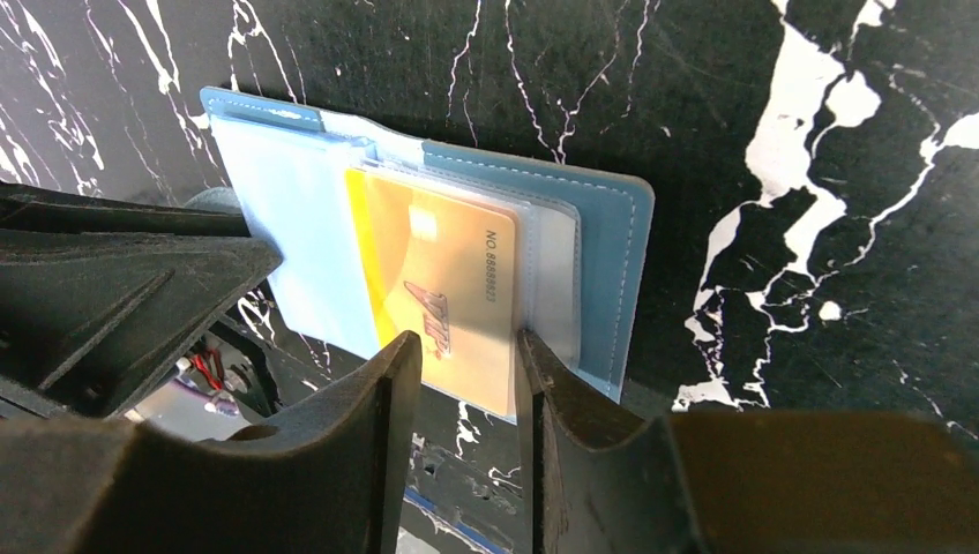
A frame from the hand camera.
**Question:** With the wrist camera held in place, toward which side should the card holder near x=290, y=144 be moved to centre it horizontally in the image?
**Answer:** right

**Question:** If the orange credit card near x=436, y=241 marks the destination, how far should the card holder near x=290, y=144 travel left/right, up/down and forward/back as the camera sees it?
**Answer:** 4.6 centimetres right, 3.1 centimetres down, 1.1 centimetres back

